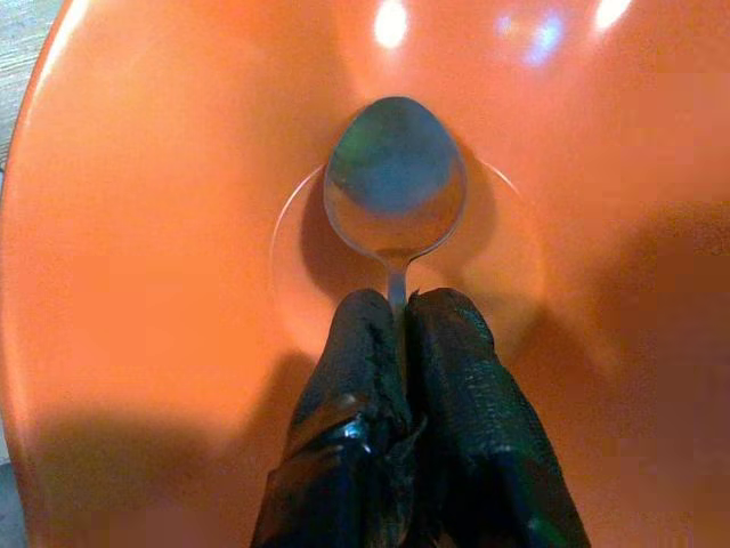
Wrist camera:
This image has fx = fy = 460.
How far does the metal spoon @ <395, 188> lie from the point of view of this shot in millimeters?
130 mm from the camera.
So how far away from us is pixel <493, 241> in this picture in millimeters?
Pixel <493, 241> sits about 140 mm away.
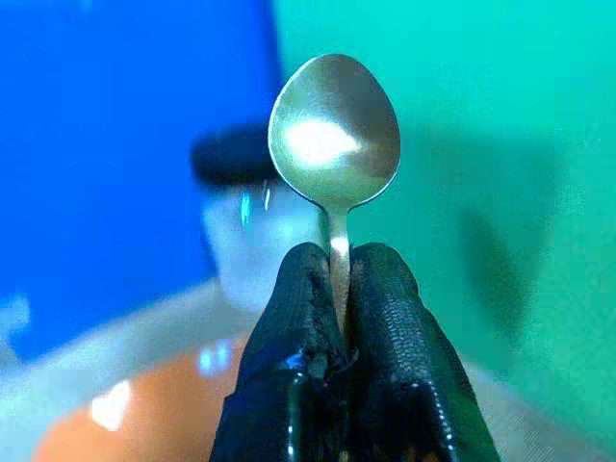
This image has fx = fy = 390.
How far does pixel <330, 125> lie from the point of view of this shot in millimeters?
123 mm from the camera.
So how far away from us is pixel <282, 295> in this picture in millimeters?
Pixel <282, 295> sits about 73 mm away.
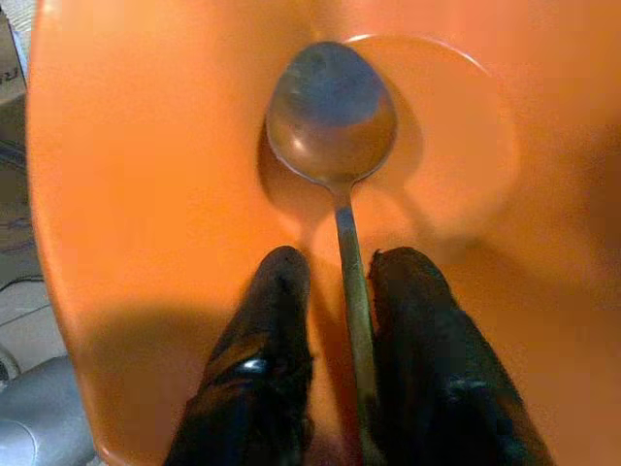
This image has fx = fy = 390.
How far does pixel <62, 201> lie from the point of view of this shot in millimeters?
99 mm from the camera.
So how far away from us is the spoon @ <334, 125> in this picture in millimeters?
The spoon @ <334, 125> sits about 123 mm away.
